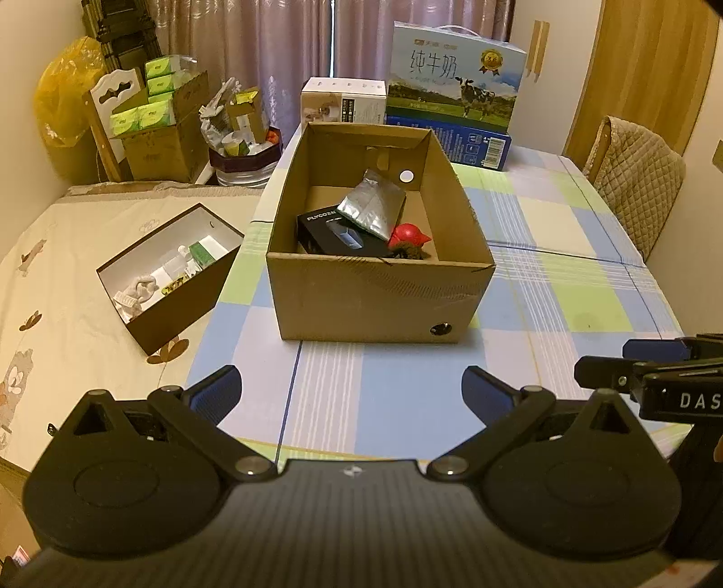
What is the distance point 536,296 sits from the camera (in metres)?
0.446

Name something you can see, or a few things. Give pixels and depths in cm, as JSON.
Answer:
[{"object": "black FLYCO box", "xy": [329, 235], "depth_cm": 43.4}, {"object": "padded chair", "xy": [632, 181], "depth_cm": 72.9}, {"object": "open cardboard box", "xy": [375, 303], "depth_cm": 32.6}, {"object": "milk carton case", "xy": [451, 87], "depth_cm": 57.2}, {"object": "white box", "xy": [344, 100], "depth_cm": 62.6}, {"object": "silver foil pouch", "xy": [372, 204], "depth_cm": 45.2}]

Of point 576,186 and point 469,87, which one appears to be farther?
point 576,186

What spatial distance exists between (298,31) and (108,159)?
3.512 ft

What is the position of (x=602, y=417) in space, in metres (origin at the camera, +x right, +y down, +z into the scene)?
(0.068, 0.036, 0.068)

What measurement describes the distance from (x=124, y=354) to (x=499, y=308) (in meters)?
0.753

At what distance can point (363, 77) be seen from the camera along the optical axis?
57.01 inches

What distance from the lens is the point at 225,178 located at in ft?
3.943

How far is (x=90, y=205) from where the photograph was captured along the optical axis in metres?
1.029

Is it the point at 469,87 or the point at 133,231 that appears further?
the point at 133,231

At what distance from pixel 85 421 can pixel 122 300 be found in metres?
0.794

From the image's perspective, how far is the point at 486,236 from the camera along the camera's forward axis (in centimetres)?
53.1

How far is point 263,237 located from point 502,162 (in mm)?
546

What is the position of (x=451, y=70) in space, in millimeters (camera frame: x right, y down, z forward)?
(194, -422, 545)

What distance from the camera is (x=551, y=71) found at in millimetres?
815

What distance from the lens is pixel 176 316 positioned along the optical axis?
0.649 meters

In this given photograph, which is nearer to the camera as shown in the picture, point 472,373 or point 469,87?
point 472,373

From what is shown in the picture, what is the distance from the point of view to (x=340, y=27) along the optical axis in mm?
1246
